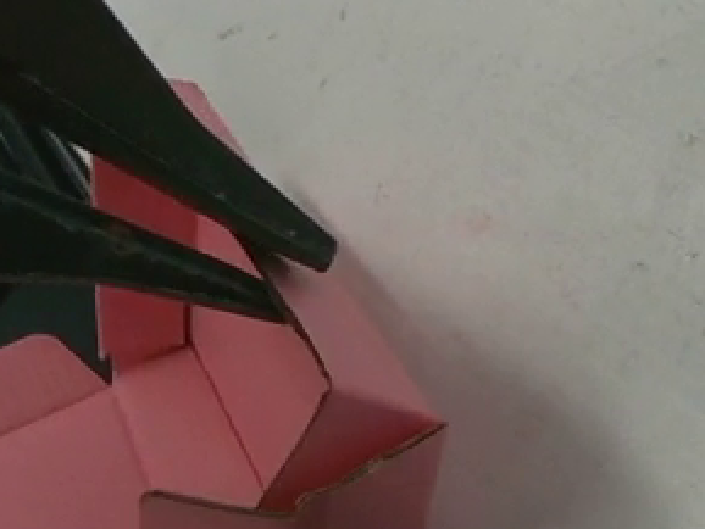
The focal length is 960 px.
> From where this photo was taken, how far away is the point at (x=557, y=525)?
The point at (x=557, y=525) sits about 16.8 cm away.
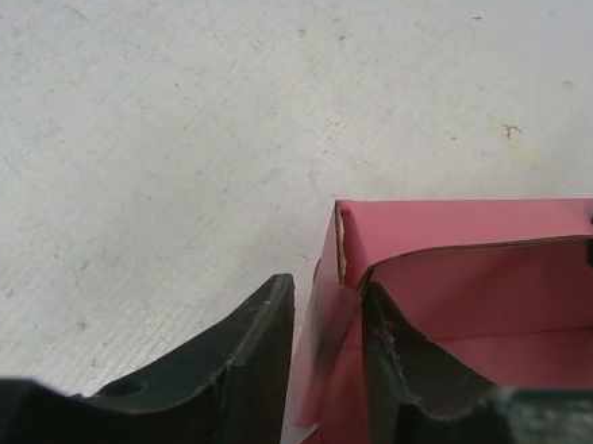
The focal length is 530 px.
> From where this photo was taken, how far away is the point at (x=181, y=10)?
The point at (x=181, y=10) sits about 22.6 cm away.
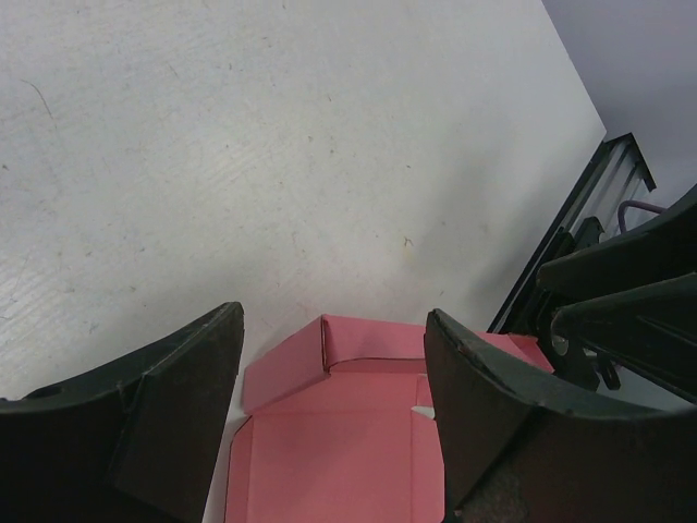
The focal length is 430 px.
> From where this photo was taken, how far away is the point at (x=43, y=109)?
The point at (x=43, y=109) sits about 19.8 cm away.
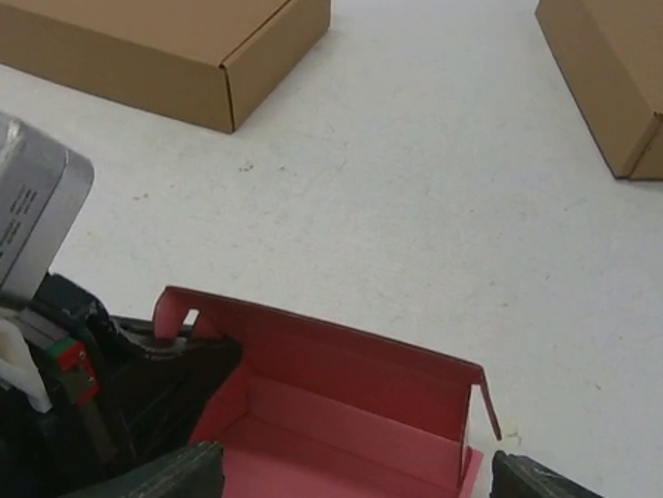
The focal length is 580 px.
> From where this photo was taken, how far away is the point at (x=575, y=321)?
The point at (x=575, y=321) sits about 33.6 cm away.
